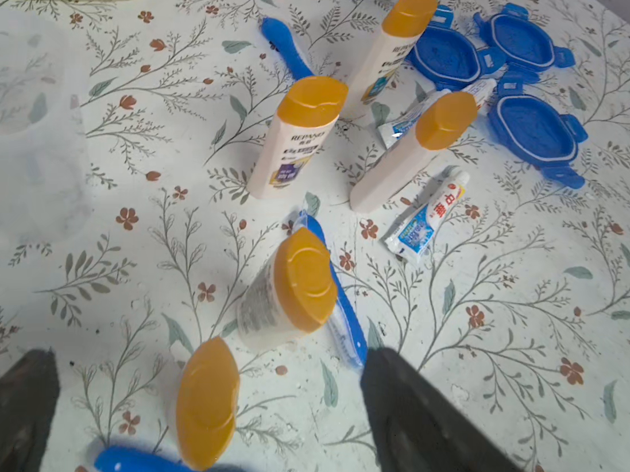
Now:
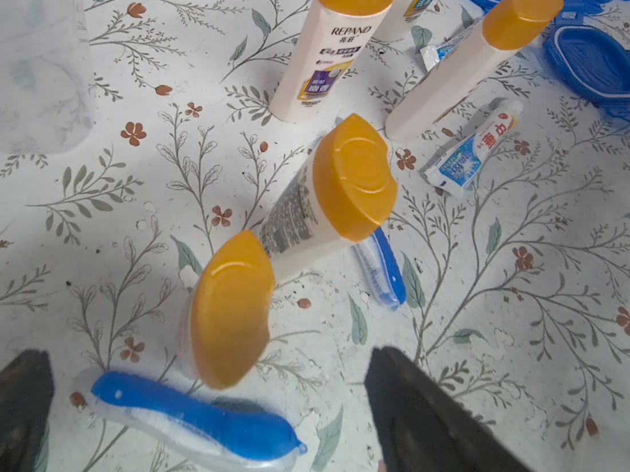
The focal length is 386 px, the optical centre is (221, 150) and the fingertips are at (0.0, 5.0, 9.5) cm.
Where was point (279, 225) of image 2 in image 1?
[253, 308]
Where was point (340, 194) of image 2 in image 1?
[292, 298]
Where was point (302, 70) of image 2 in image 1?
[271, 162]
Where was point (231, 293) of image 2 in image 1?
[205, 391]
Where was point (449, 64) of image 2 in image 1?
[395, 154]
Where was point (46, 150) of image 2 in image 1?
[50, 238]
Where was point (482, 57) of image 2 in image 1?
[420, 152]
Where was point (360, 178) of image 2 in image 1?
[308, 284]
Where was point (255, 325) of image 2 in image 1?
[225, 416]
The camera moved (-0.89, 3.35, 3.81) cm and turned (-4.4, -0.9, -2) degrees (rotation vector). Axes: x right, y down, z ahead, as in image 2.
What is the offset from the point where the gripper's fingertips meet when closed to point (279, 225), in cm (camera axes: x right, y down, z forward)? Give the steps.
Same point in image 1: (253, 308)
Lens distortion: small, but non-square pixels can throw off triangulation
Depth by eye ≈ 18.7 cm
Right of the camera = (x - centre x) · depth / focal length = (279 - 221) · 18.7 / 386 = 2.8 cm
Down from the camera = (y - centre y) · depth / focal length = (225 - 150) · 18.7 / 386 = 3.6 cm
Offset = (right, down, depth) - fingertips = (2.8, 3.6, 18.7) - (0.0, 5.0, 9.5) = (2.8, -1.4, 9.2) cm
If I closed now, would that point be between the fingertips? no
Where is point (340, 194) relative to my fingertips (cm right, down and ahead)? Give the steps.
Same point in image 1: (292, 298)
Lens distortion: small, but non-square pixels can throw off triangulation
Depth by eye ≈ 13.2 cm
Right of the camera = (x - centre x) · depth / focal length = (340 - 221) · 13.2 / 386 = 4.1 cm
Down from the camera = (y - centre y) · depth / focal length = (194 - 150) · 13.2 / 386 = 1.5 cm
Offset = (right, down, depth) - fingertips = (4.1, 1.5, 13.2) - (0.0, 5.0, 9.5) = (4.1, -3.5, 3.7) cm
If I closed now, would that point be between the fingertips? no
